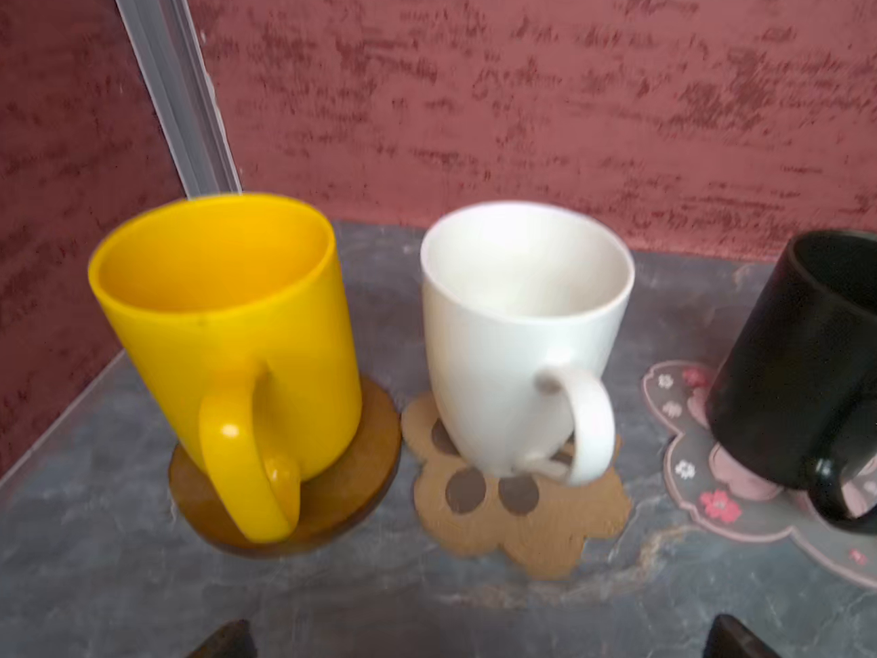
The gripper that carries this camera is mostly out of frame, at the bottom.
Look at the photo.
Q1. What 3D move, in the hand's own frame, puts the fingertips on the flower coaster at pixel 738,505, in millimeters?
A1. right 133, down 67, forward 116

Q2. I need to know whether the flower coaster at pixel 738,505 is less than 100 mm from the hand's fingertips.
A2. Nope

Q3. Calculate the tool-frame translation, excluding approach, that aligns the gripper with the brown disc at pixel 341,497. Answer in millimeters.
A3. left 62, down 52

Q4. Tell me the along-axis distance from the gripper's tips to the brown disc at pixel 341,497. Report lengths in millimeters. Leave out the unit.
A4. 107

